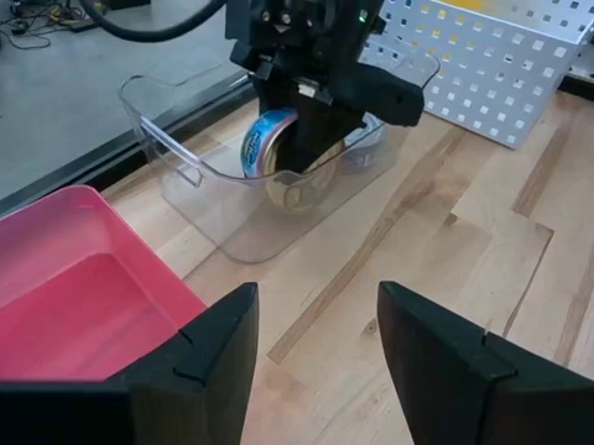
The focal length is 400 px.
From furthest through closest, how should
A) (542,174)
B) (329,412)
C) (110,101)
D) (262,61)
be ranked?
1. (110,101)
2. (542,174)
3. (262,61)
4. (329,412)

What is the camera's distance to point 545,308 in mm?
326

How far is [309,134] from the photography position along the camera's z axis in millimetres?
310

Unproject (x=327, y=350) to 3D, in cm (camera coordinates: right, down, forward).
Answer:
(2.2, 9.3, 29.0)

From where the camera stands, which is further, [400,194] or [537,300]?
[400,194]

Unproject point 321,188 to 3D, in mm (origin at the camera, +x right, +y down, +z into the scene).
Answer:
(22, -32, 380)

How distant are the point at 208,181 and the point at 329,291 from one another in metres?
0.13

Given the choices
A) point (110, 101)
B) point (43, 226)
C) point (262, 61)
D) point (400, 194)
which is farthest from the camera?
point (110, 101)

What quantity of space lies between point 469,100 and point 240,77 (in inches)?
10.74

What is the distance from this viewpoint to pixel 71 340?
0.925 feet

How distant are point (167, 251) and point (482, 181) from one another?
0.32 metres

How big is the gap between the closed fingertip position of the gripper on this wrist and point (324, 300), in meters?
0.21

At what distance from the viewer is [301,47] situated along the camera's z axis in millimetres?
288

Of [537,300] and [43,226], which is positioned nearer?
[43,226]

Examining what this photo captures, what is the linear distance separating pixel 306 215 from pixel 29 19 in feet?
9.91

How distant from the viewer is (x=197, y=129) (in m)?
0.45

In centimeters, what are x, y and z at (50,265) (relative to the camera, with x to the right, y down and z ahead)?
(-19.6, 3.4, 31.0)

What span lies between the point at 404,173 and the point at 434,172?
3.4 centimetres

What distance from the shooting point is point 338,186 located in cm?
40.1

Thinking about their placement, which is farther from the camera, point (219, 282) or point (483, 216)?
point (483, 216)

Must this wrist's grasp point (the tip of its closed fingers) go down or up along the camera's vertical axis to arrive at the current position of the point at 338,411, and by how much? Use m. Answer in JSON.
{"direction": "down", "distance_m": 0.104}

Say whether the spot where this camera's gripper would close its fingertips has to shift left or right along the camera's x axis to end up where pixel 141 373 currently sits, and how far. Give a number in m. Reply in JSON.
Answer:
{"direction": "left", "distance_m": 0.029}

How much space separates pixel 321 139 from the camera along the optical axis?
0.32 m

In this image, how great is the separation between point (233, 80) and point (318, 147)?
0.23 meters

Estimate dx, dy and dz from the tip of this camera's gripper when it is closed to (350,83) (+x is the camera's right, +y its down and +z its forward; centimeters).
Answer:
(2.8, -11.0, 15.0)

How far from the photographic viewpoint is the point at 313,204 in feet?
1.26

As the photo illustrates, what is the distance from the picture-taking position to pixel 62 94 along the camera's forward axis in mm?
1992
